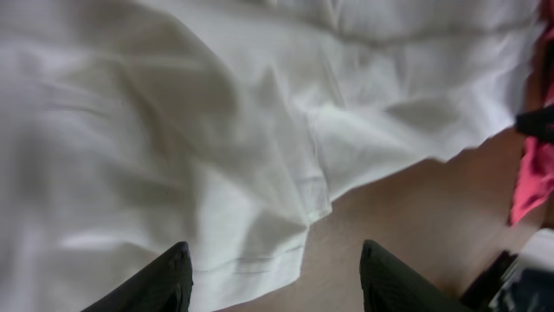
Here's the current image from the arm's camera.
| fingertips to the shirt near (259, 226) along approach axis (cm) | 7 |
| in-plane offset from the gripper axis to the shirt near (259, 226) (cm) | 1 to the left and 5 down |
